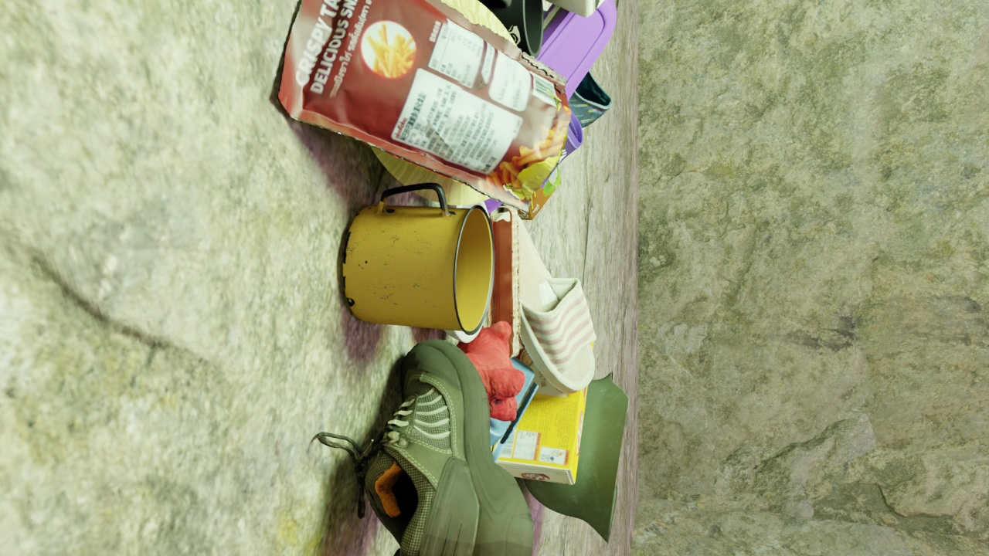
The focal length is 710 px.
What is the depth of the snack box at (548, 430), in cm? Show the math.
Edges: (541, 394), (541, 481)
Actual size across the view: about 12.3 cm
Apparent size = 481 - 394 = 87 px
Distance from the camera = focal length * actual size / apparent size = 710 * 12.3 / 87 = 100.4 cm
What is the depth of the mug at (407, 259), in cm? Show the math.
Edges: (340, 261), (494, 261)
Actual size across the view: about 12.1 cm
Apparent size = 494 - 340 = 154 px
Distance from the camera = focal length * actual size / apparent size = 710 * 12.1 / 154 = 55.8 cm
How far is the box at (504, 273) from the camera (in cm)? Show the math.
Edges: (509, 209), (511, 355)
Actual size across the view: about 17.1 cm
Apparent size = sqrt((511 - 509)^2 + (355 - 209)^2) = 146 px
Distance from the camera = focal length * actual size / apparent size = 710 * 17.1 / 146 = 83.2 cm
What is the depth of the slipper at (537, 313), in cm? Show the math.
Edges: (504, 209), (566, 395)
Actual size across the view: about 25.2 cm
Apparent size = sqrt((566 - 504)^2 + (395 - 209)^2) = 196 px
Distance from the camera = focal length * actual size / apparent size = 710 * 25.2 / 196 = 91.3 cm
